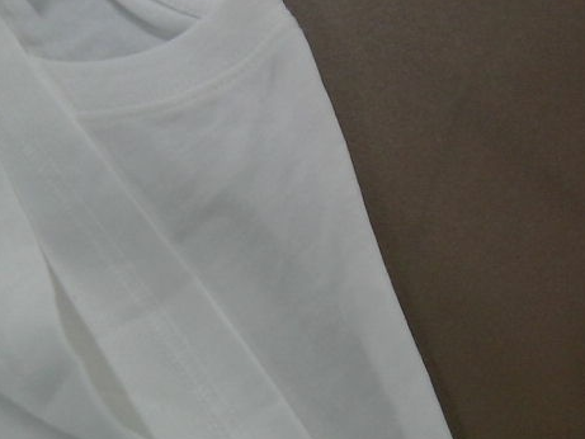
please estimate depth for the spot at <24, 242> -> 21.6 cm
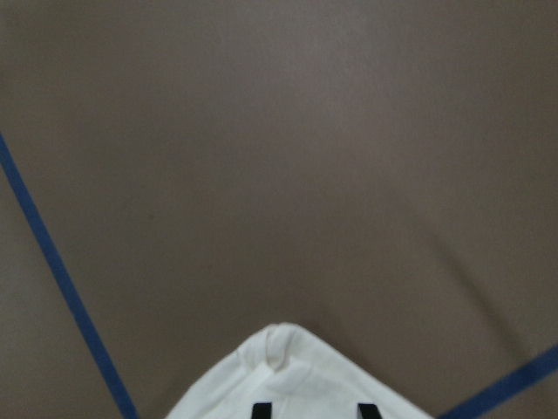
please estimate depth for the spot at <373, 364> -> 21.9 cm
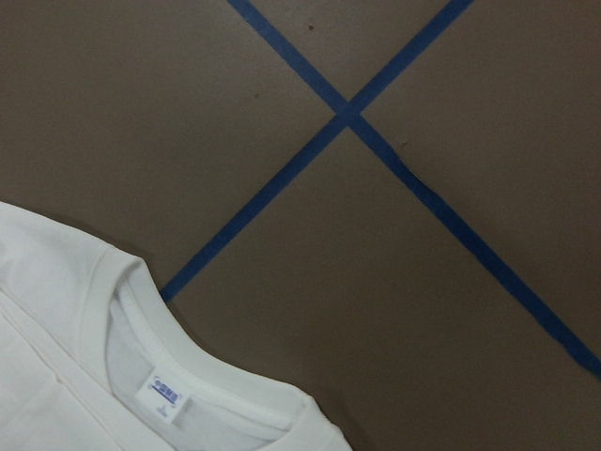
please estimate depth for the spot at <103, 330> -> 29.6 cm
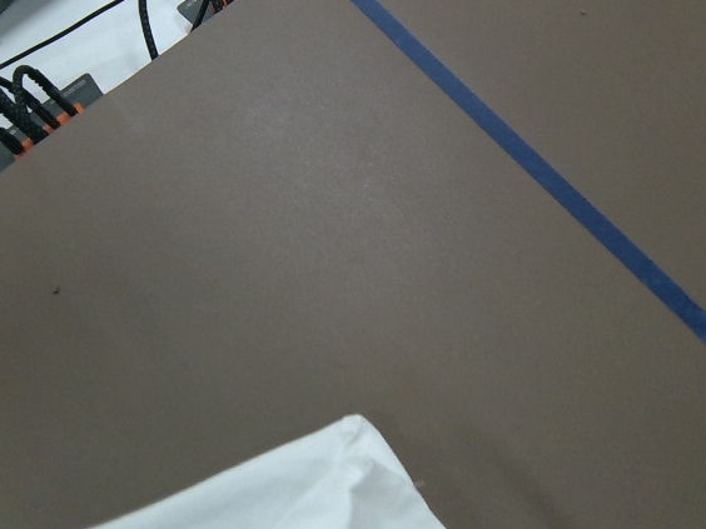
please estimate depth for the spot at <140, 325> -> 26.5 cm
